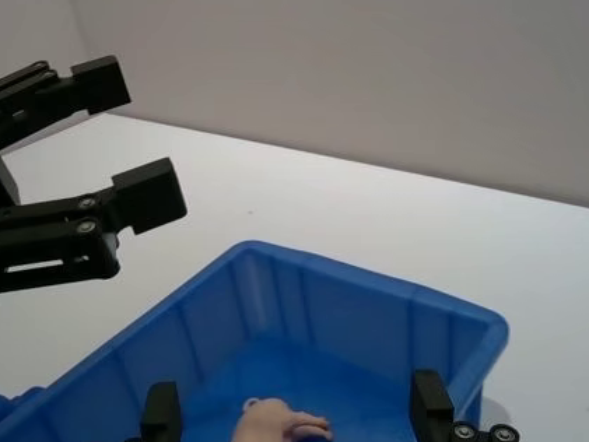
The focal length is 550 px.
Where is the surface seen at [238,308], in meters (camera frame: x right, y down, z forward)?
(-0.038, 0.059, 0.367)

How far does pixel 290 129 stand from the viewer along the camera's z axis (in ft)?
2.173

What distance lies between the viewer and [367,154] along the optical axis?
0.609 m

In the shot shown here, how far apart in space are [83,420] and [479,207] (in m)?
0.370

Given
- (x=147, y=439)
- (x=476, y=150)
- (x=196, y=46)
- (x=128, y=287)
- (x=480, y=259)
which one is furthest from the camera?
(x=196, y=46)

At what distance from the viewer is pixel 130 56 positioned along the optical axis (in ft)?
2.581

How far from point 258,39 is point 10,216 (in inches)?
20.35

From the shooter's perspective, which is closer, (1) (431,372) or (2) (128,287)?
(1) (431,372)

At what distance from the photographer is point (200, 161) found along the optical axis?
2.191 feet

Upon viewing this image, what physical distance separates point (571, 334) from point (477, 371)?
144 millimetres

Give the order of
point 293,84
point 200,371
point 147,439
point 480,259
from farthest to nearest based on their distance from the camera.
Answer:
point 293,84 → point 480,259 → point 200,371 → point 147,439

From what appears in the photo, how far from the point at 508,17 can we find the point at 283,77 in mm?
255

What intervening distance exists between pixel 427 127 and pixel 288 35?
18.0 centimetres

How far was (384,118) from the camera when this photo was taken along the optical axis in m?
0.573

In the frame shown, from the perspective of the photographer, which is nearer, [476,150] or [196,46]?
[476,150]

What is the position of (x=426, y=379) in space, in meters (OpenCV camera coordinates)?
(0.040, 0.049, 0.168)

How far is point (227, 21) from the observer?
64.2 centimetres

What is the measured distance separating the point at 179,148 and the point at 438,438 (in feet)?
2.003

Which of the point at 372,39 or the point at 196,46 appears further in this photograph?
the point at 196,46

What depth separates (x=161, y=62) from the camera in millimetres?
752

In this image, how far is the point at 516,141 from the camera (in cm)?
49.9

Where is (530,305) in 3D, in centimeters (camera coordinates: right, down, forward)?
(16.4, 5.9, 38.4)

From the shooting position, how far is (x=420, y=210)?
50.9 cm
